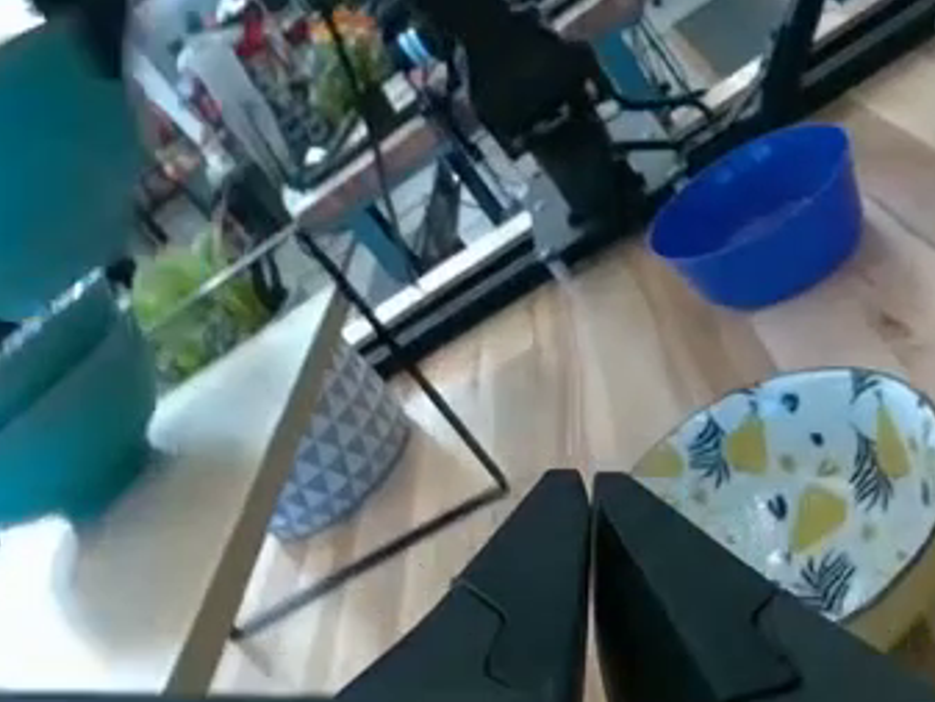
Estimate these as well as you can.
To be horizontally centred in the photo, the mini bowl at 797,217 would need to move left.
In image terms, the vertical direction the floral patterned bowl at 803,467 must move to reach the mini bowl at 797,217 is up.
